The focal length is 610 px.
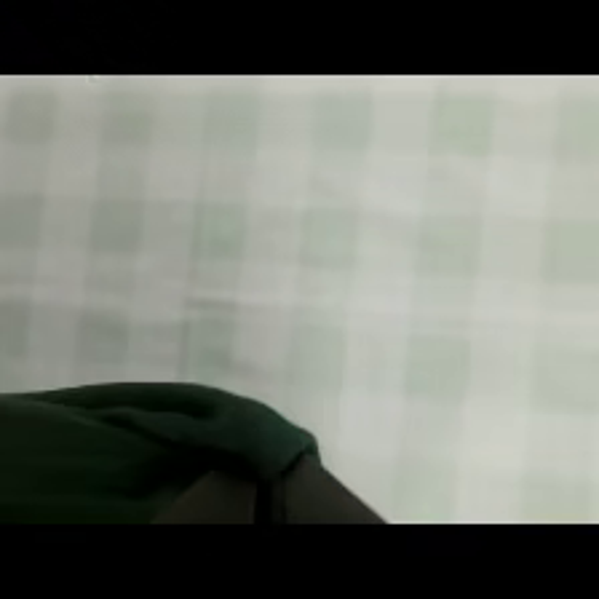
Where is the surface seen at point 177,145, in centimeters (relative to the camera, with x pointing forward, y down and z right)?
(44.8, -13.8, -6.0)

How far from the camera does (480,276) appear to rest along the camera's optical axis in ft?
1.32

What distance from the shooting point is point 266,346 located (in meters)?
0.42

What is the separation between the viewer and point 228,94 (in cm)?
44.4

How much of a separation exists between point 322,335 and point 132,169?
0.614ft

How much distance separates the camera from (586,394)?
0.38m

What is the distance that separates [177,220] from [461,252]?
19.8cm

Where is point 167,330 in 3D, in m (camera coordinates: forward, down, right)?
(0.439, -0.003, -0.066)

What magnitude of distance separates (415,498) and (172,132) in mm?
308

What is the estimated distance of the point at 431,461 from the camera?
0.40 metres

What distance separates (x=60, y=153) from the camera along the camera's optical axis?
1.525 feet

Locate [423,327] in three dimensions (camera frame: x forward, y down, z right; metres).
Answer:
(0.405, -0.005, 0.108)

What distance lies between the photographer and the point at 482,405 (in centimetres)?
39.5

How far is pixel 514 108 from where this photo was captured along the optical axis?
40.4 cm

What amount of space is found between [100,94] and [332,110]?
176 mm

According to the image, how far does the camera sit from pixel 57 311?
0.46 meters

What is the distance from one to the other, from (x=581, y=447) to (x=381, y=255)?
174 millimetres

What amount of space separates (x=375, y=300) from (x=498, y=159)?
12.2 centimetres
